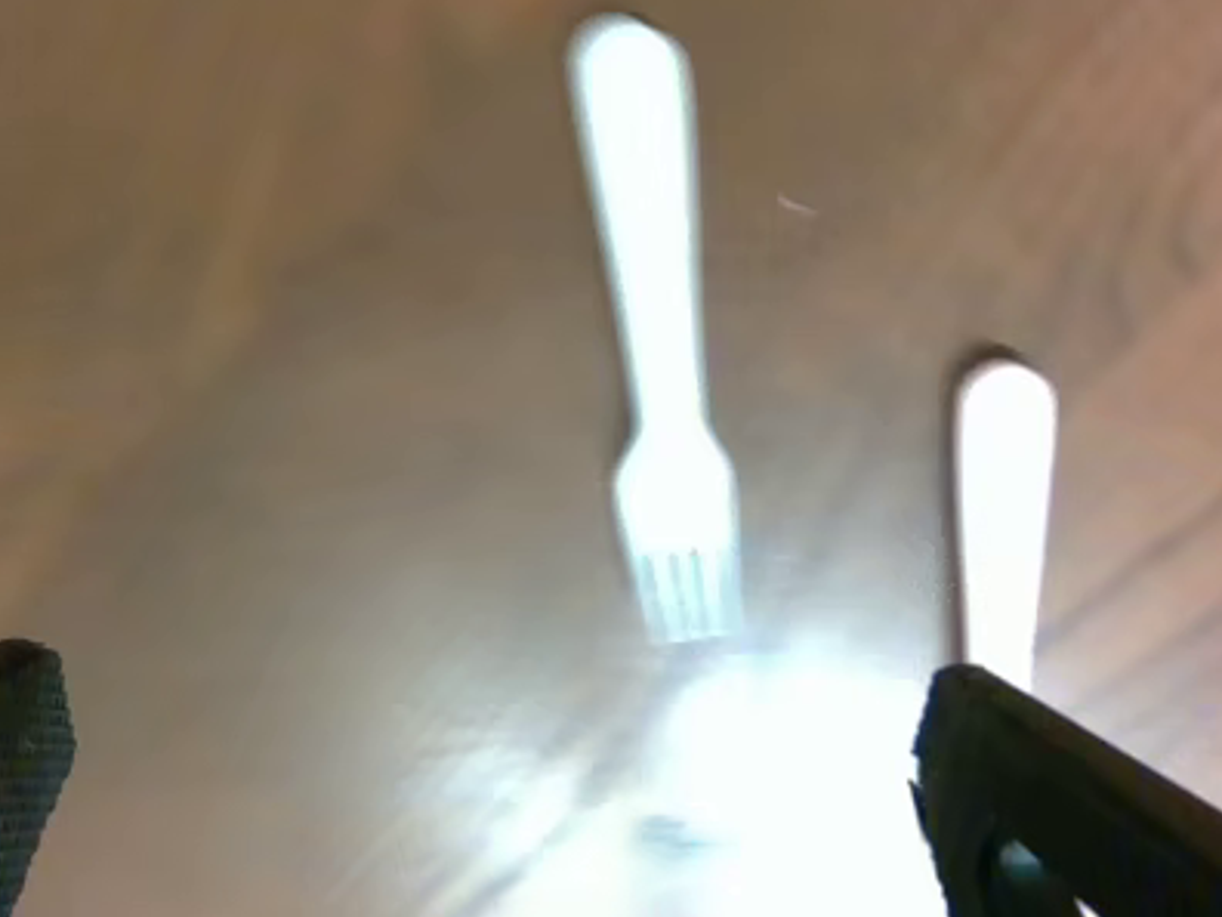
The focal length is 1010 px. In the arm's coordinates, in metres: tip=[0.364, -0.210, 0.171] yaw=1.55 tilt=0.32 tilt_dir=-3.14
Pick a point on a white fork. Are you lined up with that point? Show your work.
White fork: at (655, 341)
Where the gripper would land: (492, 424)
Error right in the image ≈ 0.044 m
Error up in the image ≈ 0.023 m
Image right, in the arm's axes = (cos(yaw), sin(yaw)) = (cos(1.55), sin(1.55)) = (0.021, 1.000)
Image up, in the arm's axes = (-sin(yaw), cos(yaw)) = (-1.000, 0.021)
Move = error right × image right + error up × image up = 0.044 × (0.021, 1.000) + 0.023 × (-1.000, 0.021) = (-0.022, 0.044) m
New position = tip + move = (0.364, -0.210) + (-0.022, 0.044) = (0.342, -0.166) m
Length of the move = √((-0.022)² + 0.044²) = 0.049 m
Lined up (within 0.02 m)? 0.049 ≥ 0.02, so no
